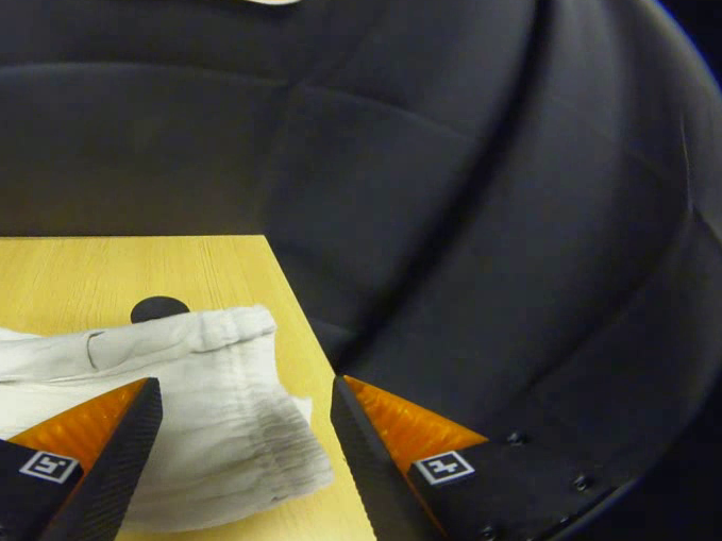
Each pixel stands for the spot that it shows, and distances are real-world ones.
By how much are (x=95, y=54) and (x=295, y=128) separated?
180 millimetres

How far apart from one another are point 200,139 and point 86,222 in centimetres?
15.9

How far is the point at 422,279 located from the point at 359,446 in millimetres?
359

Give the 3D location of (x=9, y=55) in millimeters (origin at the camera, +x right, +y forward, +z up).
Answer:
(-217, 86, 167)

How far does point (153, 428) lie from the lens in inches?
4.36

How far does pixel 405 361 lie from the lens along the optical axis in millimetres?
491

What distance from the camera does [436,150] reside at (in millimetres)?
363

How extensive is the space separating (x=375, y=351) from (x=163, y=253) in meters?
0.342

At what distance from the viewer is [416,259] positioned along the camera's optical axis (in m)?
0.448

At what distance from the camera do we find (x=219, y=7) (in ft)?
0.494

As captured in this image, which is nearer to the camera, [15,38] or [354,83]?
[15,38]

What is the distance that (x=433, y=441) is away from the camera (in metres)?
0.098

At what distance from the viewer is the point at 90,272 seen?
246mm

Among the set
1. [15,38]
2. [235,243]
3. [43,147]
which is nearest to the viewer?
[15,38]

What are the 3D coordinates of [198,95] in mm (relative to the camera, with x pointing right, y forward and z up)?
(-112, 201, 150)

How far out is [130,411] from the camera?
0.094 metres

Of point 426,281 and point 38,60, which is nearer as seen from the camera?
point 38,60

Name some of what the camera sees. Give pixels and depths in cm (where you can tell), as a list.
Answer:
- gathered elastic waist [248, 411]
- black cloth wall [300, 147]: 29.0 cm
